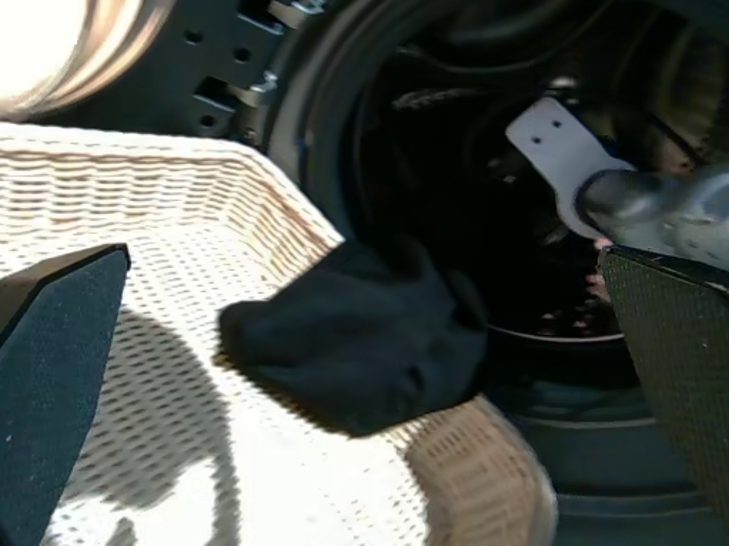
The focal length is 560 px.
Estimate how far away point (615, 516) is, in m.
0.415
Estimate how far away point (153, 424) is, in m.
0.281
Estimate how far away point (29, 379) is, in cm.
7.4
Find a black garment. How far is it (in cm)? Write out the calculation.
Position in the image: (370, 342)
Endpoints: (318, 264), (404, 420)
Size in the image = √((404 − 318)² + (420 − 264)²) = 178 px
Real size ≈ 11.7 cm
Depth = focal length × real size / size in the image = 560 × 11.7 / 178 = 36.8 cm
